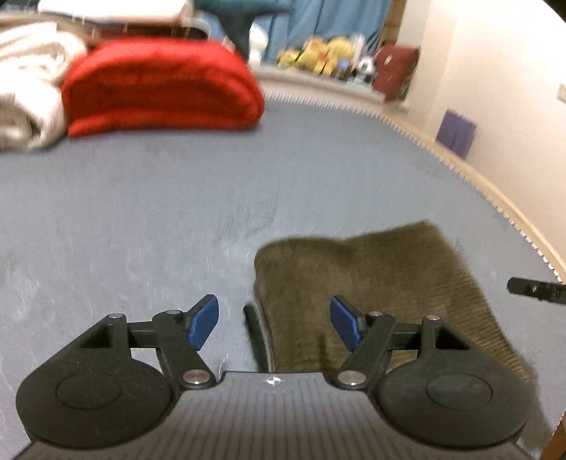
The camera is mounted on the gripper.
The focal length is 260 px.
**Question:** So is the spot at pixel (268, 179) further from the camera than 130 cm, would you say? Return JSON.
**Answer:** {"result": false}

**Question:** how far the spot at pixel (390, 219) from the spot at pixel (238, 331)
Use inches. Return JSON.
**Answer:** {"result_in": 15.7}

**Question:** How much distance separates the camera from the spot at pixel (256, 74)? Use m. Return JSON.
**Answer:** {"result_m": 1.075}

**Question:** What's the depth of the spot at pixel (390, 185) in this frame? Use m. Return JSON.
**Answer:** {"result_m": 0.656}

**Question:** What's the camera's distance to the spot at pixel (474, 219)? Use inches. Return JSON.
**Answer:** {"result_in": 25.0}

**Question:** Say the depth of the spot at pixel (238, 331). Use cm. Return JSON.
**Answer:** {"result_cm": 28.4}

